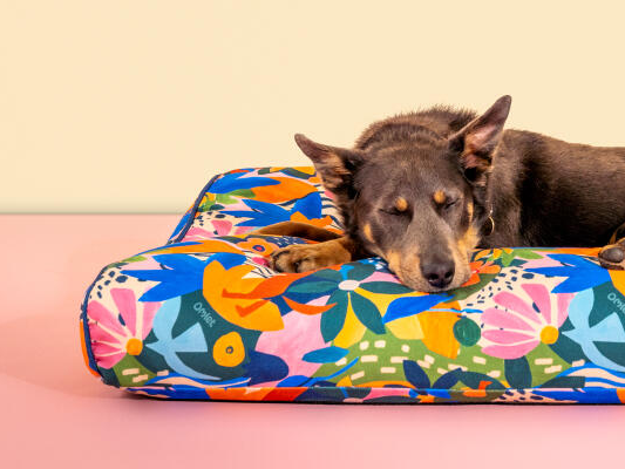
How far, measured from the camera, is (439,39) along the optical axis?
22.9 feet

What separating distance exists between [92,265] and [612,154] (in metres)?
2.75

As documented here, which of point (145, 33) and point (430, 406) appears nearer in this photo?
point (430, 406)

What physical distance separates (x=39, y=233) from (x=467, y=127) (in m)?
4.08

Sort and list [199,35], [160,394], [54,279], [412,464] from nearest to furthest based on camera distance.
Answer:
[412,464] → [160,394] → [54,279] → [199,35]

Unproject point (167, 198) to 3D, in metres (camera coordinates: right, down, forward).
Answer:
(-0.98, -0.24, 7.68)

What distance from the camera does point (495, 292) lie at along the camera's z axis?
309cm

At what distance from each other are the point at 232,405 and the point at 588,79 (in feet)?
14.6

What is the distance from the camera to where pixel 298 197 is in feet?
16.5

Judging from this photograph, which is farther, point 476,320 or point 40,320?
point 40,320

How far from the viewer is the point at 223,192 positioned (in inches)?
199

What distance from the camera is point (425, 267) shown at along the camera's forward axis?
3.12m

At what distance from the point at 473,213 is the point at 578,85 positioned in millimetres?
3580

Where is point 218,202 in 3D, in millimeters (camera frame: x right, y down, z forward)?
(-405, -142, 4902)

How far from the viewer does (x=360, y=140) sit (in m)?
4.09

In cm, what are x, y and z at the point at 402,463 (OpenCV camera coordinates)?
(22, 56, 268)

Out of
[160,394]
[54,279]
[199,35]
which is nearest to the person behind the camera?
[160,394]

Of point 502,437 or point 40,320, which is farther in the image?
point 40,320

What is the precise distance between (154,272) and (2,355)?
0.94m

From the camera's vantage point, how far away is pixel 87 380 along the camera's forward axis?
3.55m

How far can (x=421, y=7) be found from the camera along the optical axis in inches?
274

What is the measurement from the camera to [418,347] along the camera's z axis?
3.01 m

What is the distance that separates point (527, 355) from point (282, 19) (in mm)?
4559
